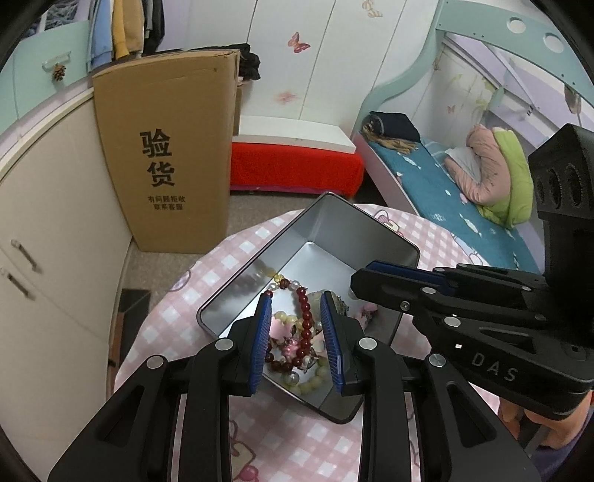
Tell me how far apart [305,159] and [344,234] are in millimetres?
1017

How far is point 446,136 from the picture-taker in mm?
1417

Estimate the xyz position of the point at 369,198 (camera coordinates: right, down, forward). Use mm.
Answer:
(516, -326, 1463)

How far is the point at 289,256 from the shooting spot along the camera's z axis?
8.01 inches

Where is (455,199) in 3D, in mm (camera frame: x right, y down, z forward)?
(918, -270, 1041)

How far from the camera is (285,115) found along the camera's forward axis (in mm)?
1241

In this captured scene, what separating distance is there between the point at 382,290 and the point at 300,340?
3.11 inches

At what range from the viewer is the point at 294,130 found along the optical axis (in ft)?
3.726

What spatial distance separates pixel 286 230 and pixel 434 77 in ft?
5.729

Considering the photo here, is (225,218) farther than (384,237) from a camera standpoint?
Yes

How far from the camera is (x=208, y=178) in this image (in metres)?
0.724

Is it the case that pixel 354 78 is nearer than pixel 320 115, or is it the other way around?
pixel 354 78

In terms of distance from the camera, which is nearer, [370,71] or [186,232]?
[186,232]

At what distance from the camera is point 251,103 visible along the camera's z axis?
1143 mm

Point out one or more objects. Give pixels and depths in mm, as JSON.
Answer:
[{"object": "pink charm", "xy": [290, 347], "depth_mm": 156}, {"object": "metal tin", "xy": [366, 232], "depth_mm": 189}]

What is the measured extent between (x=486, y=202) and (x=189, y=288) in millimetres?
1524

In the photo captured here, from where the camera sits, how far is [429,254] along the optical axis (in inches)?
10.53

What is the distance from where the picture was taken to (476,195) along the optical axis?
1.034 m
